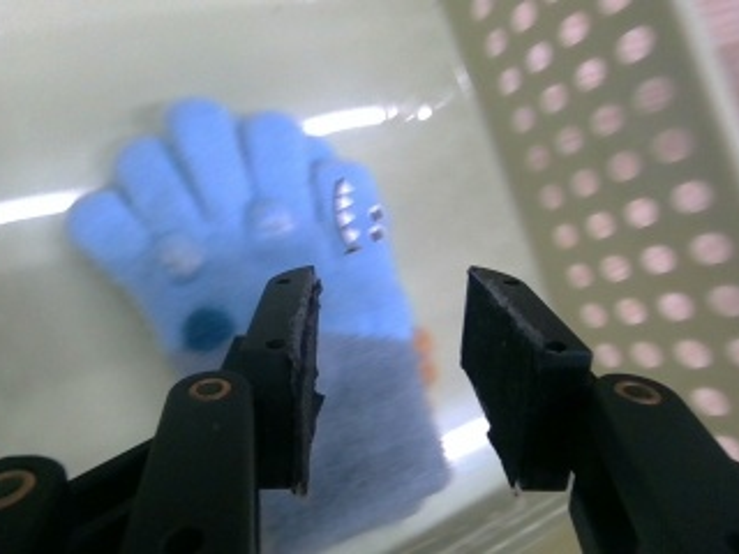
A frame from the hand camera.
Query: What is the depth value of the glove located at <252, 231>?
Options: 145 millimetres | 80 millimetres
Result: 145 millimetres
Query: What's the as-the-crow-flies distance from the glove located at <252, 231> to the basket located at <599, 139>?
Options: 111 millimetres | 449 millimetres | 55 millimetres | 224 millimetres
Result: 111 millimetres
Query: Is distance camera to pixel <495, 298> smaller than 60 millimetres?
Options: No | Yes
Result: No
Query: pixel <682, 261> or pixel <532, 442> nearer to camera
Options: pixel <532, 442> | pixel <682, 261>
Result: pixel <532, 442>
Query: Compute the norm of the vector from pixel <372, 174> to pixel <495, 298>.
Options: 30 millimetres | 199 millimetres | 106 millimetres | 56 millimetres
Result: 106 millimetres
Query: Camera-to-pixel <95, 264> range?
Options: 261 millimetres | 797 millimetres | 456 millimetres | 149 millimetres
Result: 149 millimetres
